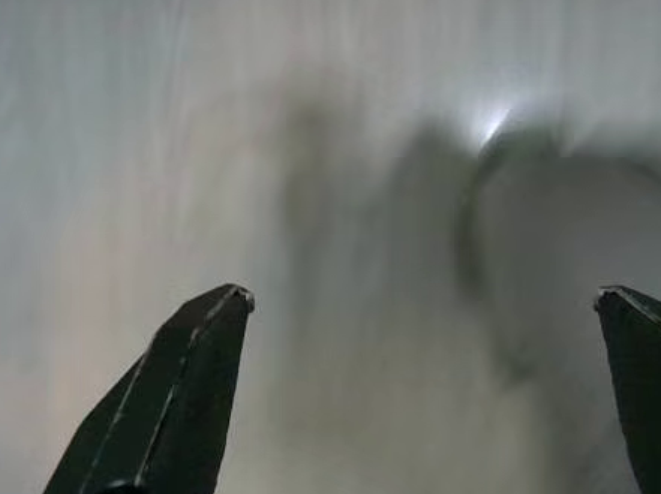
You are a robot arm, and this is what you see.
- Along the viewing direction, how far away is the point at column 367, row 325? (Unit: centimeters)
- 63.9 centimetres
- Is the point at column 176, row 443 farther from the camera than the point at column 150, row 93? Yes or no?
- no
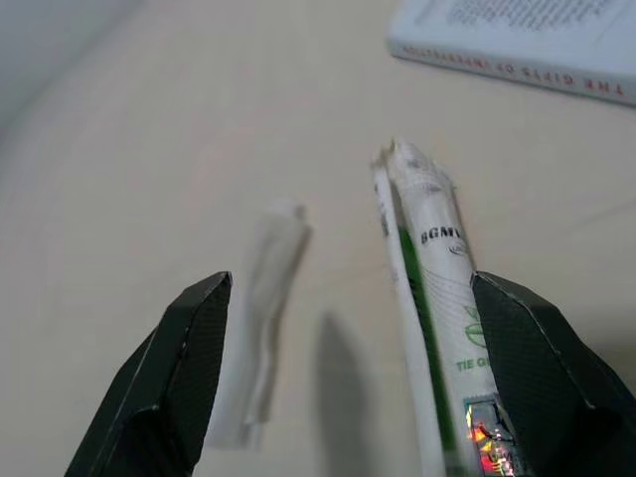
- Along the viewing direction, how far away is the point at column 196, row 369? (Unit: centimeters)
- 7.9 centimetres
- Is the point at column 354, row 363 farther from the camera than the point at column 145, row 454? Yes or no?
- yes
